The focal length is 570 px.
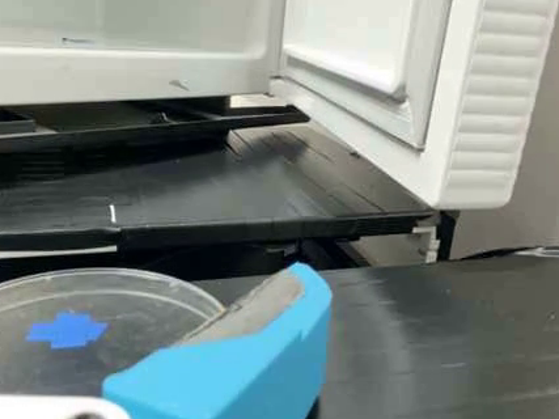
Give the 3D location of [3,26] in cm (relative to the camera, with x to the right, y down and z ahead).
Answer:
(-25.3, -16.7, 52.4)

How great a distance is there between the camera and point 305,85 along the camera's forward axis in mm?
449

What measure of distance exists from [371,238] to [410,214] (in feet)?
0.101

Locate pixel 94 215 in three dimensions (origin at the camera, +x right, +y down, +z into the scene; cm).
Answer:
(-9.9, 0.3, 30.5)

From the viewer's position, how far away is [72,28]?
1.983 feet

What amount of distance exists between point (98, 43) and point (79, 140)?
133 millimetres

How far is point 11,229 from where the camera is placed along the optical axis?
280 mm

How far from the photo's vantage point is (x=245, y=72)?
0.509 meters

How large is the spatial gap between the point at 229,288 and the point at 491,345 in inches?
3.93

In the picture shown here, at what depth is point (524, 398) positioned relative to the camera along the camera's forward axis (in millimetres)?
175

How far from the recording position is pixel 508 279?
253mm

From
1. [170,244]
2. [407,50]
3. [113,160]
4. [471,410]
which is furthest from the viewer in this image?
[113,160]

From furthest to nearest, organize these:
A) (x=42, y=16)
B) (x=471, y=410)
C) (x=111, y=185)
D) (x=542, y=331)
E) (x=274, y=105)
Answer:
(x=42, y=16), (x=274, y=105), (x=111, y=185), (x=542, y=331), (x=471, y=410)

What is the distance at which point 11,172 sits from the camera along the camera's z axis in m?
0.360

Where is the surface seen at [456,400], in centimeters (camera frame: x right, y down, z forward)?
(5.3, 5.7, 17.2)

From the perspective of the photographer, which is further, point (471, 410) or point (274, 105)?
point (274, 105)

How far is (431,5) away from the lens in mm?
243

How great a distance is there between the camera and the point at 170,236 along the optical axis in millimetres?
297

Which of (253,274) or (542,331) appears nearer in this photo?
(542,331)

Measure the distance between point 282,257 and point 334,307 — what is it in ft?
0.346

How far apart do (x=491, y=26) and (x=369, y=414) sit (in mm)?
151

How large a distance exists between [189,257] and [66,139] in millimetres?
119

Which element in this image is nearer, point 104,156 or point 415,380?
point 415,380
